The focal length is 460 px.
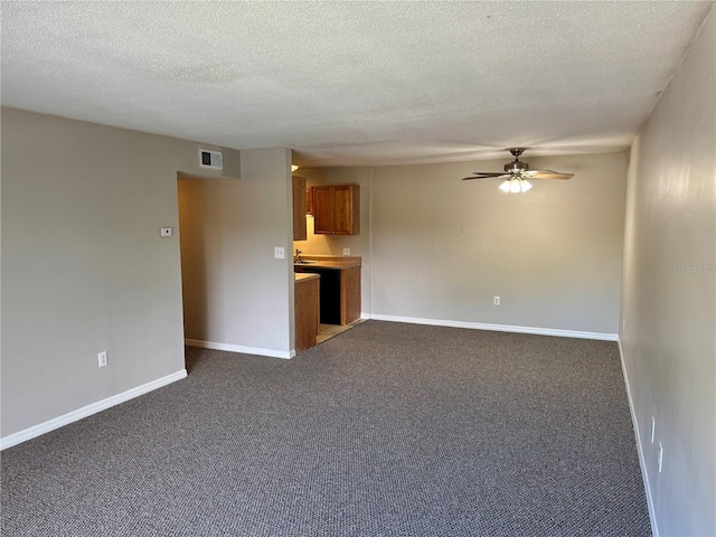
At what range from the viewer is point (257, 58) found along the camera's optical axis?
209 cm

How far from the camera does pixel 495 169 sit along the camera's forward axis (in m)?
5.96

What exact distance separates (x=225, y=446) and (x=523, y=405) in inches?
90.8

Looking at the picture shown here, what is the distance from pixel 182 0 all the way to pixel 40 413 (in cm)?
303

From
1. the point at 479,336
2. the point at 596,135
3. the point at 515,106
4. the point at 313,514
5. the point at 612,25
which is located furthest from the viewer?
the point at 479,336

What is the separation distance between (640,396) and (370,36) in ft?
9.25

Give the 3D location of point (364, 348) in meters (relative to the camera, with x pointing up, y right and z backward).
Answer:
(-0.93, 0.07, -5.36)

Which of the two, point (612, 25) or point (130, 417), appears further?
point (130, 417)

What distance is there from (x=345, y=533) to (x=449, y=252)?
4.61 meters

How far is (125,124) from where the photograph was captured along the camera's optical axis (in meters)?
3.54

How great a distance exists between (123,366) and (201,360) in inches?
43.6

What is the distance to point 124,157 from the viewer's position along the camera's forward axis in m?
3.71

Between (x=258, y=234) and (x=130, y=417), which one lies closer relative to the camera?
(x=130, y=417)

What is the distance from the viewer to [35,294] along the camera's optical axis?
315 centimetres

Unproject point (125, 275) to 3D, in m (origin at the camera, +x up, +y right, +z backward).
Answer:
(-0.06, -1.92, -3.80)

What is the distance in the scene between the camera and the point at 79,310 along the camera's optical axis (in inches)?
136

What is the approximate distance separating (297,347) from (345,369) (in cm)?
77

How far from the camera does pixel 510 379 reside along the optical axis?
430 centimetres

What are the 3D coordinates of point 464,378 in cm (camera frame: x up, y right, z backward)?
(-104, 101, -434)

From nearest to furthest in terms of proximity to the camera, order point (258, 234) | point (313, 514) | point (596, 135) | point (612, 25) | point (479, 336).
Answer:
point (612, 25) → point (313, 514) → point (596, 135) → point (258, 234) → point (479, 336)

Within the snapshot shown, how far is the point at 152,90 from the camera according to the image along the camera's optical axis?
2.59 metres

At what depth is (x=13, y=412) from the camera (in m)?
3.07

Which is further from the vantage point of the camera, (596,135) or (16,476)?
(596,135)
